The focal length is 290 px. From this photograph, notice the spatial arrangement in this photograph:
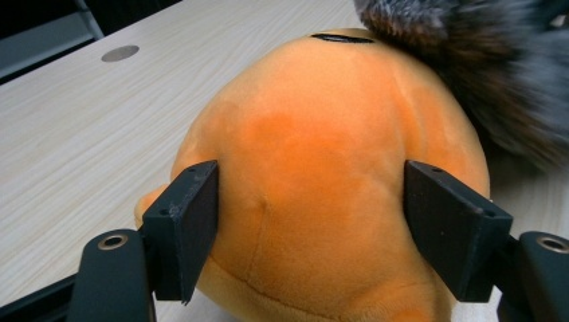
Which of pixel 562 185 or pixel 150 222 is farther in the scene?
pixel 562 185

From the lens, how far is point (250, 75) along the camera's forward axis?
10.1 centimetres

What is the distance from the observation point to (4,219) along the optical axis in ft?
0.66

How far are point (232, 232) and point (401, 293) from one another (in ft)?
0.16

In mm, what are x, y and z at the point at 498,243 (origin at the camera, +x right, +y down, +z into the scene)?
(45, 17, 61)

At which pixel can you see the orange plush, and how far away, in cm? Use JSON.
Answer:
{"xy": [336, 175], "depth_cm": 8.0}

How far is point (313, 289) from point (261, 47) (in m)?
0.32

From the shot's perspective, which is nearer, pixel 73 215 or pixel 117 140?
pixel 73 215

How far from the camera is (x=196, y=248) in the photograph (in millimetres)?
72

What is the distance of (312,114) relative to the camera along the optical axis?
86 millimetres

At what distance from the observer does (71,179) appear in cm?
22.2

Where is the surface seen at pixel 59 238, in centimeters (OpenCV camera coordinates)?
(-14.3, 4.9, 18.4)

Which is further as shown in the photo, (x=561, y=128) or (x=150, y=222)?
(x=561, y=128)

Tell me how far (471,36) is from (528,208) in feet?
0.38

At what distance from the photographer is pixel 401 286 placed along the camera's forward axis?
0.08 meters

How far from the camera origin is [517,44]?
108 mm

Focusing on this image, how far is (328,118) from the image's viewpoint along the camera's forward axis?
0.09m

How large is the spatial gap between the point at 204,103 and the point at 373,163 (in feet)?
0.73
